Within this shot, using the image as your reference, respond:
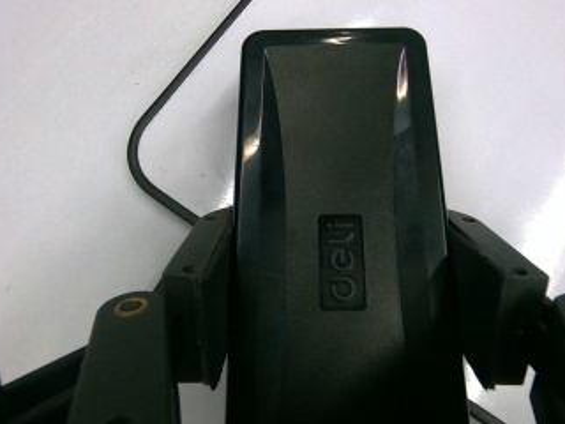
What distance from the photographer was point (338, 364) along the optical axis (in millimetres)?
73

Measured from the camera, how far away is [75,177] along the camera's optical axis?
0.446 ft

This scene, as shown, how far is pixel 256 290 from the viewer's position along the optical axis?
0.257ft

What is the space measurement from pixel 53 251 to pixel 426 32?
14.9 centimetres

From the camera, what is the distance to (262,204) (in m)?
0.084

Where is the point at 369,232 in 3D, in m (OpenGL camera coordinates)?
(0.018, -0.004, -0.080)

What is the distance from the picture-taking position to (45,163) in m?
0.138

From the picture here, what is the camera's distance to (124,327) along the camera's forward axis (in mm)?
58

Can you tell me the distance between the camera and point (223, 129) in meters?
0.134

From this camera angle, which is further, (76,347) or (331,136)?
(76,347)

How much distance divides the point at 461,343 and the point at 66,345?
4.48 inches

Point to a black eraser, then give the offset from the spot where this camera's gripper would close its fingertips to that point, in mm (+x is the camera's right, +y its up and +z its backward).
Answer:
[338,230], offset (-4, 4, 32)

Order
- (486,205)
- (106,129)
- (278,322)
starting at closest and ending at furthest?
(278,322) < (486,205) < (106,129)

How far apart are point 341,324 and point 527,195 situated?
0.082m

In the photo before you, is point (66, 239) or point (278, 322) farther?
point (66, 239)

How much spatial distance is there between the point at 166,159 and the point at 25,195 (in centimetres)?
5.0

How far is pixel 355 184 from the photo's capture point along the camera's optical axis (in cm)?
8.3

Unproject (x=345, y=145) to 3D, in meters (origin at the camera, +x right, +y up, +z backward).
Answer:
(0.014, 0.015, -0.086)
